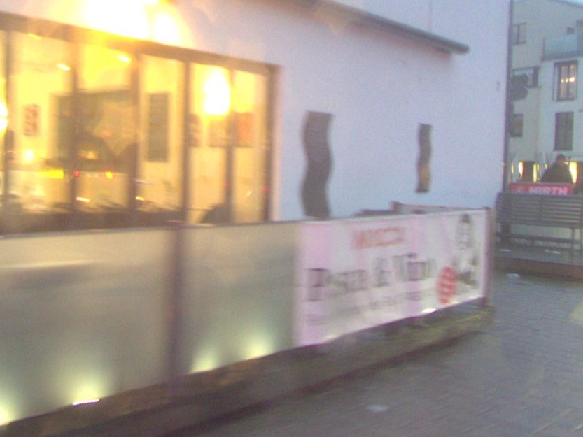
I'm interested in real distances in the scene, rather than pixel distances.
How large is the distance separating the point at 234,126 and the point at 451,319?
6118mm

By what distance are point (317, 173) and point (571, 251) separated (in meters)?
5.28

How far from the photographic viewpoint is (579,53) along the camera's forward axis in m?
50.0

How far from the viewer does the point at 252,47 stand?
7.62 metres

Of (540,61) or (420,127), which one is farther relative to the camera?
(540,61)

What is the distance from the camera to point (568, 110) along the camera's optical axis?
50792 millimetres

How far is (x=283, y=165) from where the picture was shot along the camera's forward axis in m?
8.22

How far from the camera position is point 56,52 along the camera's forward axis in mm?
9646

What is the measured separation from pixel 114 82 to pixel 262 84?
3.49 meters

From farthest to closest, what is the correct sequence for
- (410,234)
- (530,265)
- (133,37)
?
1. (530,265)
2. (133,37)
3. (410,234)

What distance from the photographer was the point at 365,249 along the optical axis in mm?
5208

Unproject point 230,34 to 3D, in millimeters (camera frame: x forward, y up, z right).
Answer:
(7324, 1873, -649)

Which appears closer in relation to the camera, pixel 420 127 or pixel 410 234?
pixel 410 234

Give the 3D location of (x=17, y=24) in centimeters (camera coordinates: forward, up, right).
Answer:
(531, 153, -222)

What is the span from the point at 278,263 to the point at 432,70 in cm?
736

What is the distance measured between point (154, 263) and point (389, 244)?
7.69 ft

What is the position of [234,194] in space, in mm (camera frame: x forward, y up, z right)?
(7626, 249, -631)

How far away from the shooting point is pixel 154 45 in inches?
257

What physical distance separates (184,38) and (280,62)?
65.7 inches

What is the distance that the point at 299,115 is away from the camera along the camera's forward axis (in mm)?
8405

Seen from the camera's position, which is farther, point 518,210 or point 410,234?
point 518,210

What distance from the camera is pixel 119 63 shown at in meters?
10.5

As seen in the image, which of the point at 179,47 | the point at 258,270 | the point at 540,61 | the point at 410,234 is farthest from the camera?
the point at 540,61
